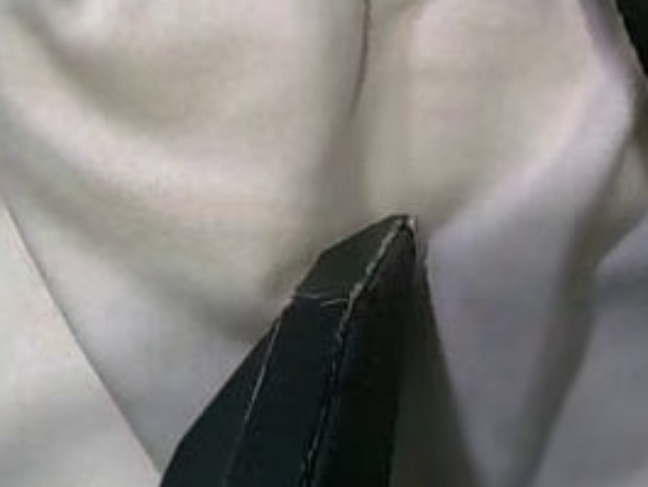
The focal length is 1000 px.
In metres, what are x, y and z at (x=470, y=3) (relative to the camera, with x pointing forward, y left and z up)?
(0.110, -0.016, 0.027)

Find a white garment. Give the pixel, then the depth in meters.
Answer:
(182, 28), 0.109 meters

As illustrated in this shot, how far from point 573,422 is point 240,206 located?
0.144 feet

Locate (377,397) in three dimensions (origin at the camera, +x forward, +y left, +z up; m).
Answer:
(0.088, -0.005, -0.013)

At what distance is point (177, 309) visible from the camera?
0.103 metres

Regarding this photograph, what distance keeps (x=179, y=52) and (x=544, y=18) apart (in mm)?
41

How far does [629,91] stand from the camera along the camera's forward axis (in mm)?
119

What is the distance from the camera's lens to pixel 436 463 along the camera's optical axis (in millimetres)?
104

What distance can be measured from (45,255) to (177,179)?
0.055ft

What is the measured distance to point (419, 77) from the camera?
0.110m

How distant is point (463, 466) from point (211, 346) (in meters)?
0.028

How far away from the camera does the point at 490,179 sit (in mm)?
108

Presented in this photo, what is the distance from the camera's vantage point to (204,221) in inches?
4.15

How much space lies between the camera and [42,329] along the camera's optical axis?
126 millimetres

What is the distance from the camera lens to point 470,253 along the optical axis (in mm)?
105
